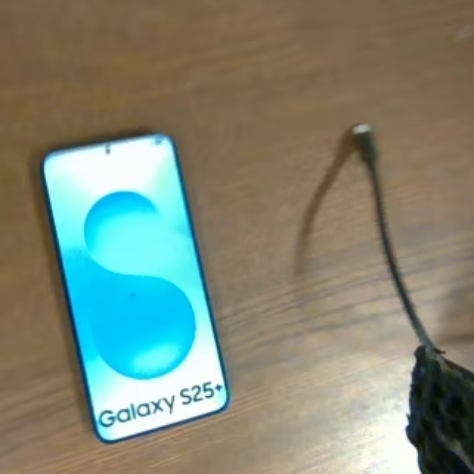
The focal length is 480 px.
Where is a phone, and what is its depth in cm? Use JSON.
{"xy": [118, 207], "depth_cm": 26.5}
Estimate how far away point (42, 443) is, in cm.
25.2
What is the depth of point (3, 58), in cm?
26.9
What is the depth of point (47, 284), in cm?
26.1
